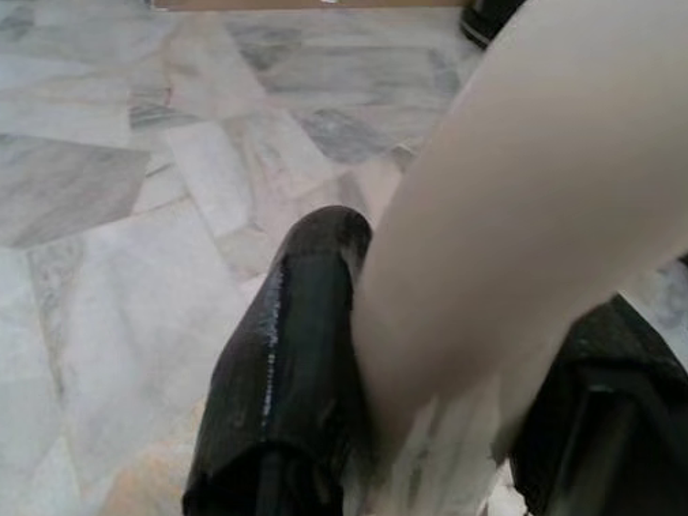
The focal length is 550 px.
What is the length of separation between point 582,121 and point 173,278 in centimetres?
96.5

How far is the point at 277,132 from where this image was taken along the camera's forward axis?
4.153 feet

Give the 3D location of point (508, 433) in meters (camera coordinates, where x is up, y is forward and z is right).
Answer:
(-0.023, 0.074, 0.022)

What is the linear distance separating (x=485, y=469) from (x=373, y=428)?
0.02 m

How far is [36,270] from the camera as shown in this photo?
94.9cm

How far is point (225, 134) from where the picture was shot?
1242 millimetres

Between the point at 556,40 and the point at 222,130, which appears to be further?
the point at 222,130

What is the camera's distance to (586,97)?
6.0 cm

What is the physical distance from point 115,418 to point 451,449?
83.4 cm

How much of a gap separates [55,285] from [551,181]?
1.01m

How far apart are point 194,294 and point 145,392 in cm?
18.7

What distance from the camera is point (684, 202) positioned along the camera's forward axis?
0.199 feet

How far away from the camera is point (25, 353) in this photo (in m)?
0.85

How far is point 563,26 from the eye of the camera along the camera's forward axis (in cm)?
6.2

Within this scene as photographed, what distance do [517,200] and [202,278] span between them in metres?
0.95

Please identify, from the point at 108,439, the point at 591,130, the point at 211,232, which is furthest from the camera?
the point at 211,232

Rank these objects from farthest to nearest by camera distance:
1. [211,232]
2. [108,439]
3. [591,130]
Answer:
[211,232] > [108,439] > [591,130]

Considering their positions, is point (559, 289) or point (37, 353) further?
point (37, 353)

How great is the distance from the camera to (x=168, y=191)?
1.11 metres

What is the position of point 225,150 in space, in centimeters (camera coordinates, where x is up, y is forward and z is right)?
(23.7, 120.7, -26.0)

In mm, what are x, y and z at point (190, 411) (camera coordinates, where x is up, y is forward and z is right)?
(-226, 819, -226)

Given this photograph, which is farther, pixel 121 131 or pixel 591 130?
pixel 121 131

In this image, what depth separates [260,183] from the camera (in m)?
1.15
